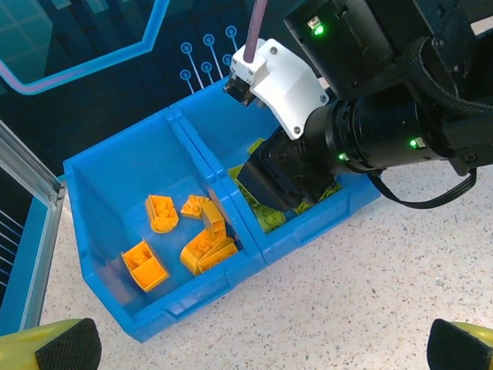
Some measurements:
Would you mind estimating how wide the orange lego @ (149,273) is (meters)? About 0.032 m, judging by the image.
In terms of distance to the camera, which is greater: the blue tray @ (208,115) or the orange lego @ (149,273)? The blue tray, it's more distant.
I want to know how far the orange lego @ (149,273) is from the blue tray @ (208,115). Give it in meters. Best guess: 0.228 m.
